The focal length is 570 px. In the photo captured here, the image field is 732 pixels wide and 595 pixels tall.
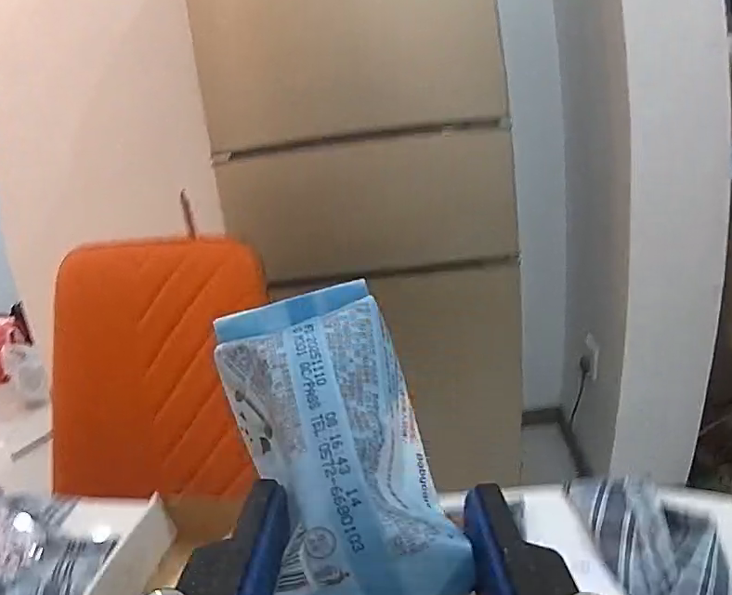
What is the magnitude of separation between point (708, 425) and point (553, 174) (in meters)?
0.947

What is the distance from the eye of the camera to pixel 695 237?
3.436 ft

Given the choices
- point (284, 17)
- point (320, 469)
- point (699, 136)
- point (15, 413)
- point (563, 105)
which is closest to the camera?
point (320, 469)

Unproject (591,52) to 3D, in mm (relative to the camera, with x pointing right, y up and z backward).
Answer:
(498, 558, -1127)

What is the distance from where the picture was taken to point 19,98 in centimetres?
141.9

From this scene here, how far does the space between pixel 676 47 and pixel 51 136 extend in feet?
5.304

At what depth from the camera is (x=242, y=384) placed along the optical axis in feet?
0.386

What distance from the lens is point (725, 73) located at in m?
0.923

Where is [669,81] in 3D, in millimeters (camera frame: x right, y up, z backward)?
(584, 434, -945)

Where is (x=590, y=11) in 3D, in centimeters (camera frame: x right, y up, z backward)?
(48.5, 63.7, -107.3)

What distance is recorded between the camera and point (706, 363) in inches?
45.18

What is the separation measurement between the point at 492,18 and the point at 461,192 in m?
0.314

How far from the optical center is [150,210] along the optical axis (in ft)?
5.055

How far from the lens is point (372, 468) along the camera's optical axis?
0.343 feet

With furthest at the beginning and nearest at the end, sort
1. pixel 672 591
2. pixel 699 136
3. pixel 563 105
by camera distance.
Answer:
pixel 563 105, pixel 699 136, pixel 672 591

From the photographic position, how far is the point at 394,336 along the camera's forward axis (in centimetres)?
107.0

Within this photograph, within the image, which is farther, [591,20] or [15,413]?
[15,413]

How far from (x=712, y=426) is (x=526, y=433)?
2.077 feet

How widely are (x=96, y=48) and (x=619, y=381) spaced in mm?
1610

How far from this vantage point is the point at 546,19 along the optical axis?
1339 millimetres

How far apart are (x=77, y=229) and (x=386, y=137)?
1.096 m

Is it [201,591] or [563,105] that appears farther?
[563,105]

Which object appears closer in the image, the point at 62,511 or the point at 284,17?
the point at 62,511
